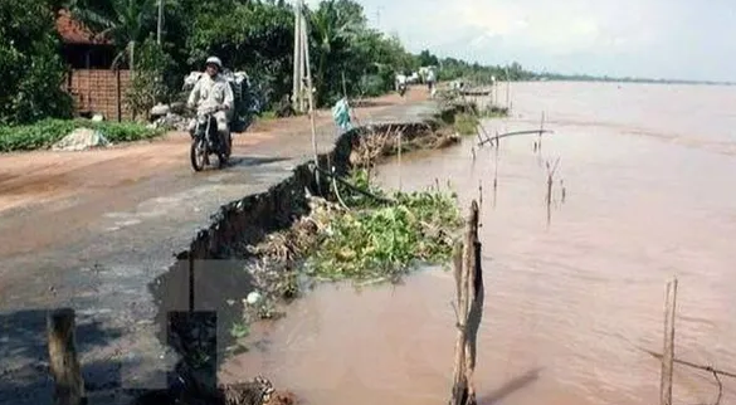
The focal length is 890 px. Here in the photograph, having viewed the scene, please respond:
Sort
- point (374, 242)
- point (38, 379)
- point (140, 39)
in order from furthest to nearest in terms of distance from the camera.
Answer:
point (140, 39)
point (374, 242)
point (38, 379)

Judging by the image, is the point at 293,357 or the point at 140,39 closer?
the point at 293,357

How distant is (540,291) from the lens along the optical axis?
11.4 meters

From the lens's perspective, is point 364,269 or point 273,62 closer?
point 364,269

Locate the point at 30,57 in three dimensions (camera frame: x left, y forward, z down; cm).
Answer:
(733, 1947, -316)

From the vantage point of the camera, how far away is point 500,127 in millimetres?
40251

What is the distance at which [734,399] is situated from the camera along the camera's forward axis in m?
7.90

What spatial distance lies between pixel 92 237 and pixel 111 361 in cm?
365

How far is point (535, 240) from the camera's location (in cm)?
1473

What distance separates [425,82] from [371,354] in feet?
211

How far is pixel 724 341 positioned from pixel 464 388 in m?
4.33

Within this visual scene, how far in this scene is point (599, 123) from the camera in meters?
49.2

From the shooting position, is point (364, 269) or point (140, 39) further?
point (140, 39)

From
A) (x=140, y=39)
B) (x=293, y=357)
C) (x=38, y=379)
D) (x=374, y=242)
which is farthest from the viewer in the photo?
(x=140, y=39)

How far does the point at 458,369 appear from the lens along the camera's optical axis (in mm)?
6442

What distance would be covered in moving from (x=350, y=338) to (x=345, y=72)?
1042 inches

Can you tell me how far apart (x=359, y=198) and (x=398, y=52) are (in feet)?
147

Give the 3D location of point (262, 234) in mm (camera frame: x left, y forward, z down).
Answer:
(1352, 11432, 410)

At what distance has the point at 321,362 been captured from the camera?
8.23 m

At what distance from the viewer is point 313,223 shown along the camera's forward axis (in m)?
12.7

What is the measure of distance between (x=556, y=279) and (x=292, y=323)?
4.34 m

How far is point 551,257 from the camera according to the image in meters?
13.5

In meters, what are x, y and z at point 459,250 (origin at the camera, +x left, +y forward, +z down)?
(-0.65, 6.32, 0.34)
